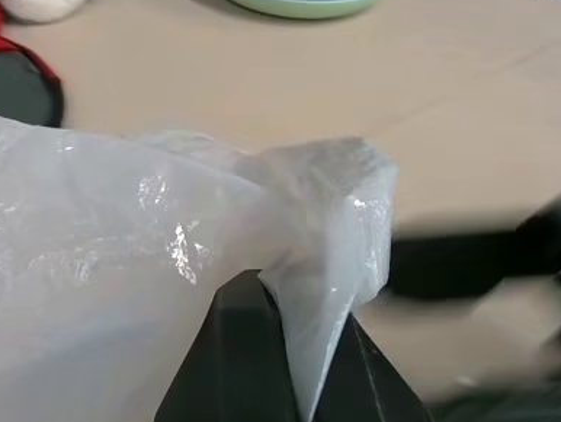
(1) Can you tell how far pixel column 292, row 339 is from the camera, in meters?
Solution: 0.070 meters
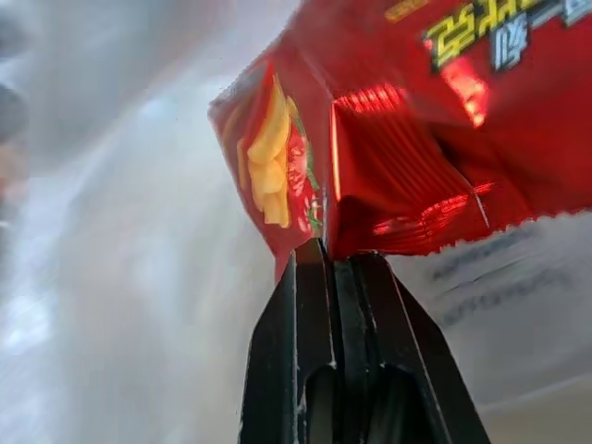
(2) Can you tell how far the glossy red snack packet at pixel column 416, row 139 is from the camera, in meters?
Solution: 0.072 meters
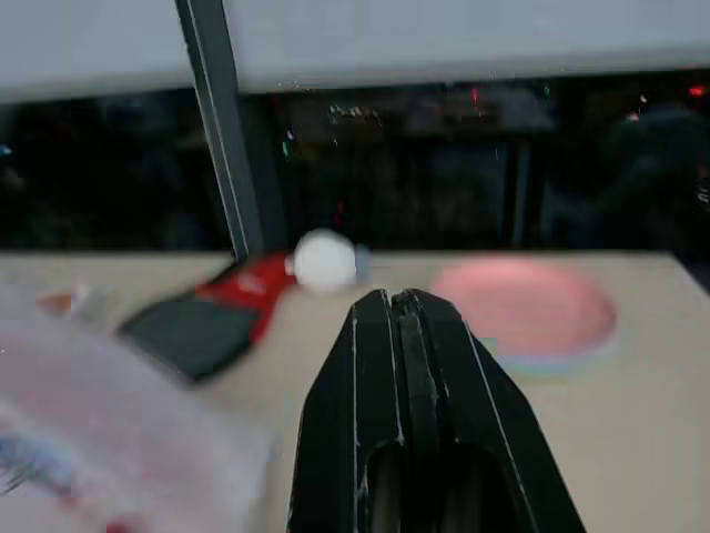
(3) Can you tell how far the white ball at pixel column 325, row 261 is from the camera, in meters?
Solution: 0.550 meters
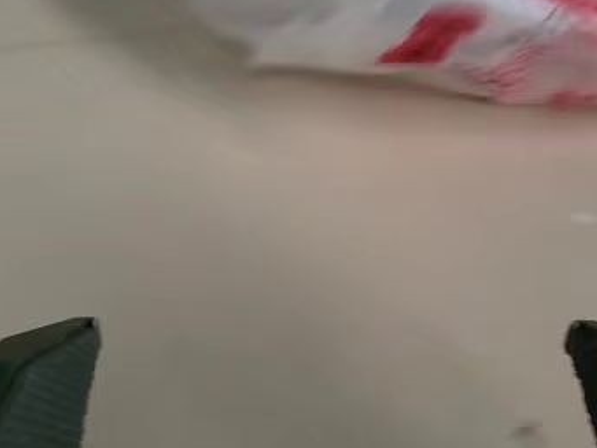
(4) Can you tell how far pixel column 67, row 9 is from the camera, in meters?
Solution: 0.259 meters
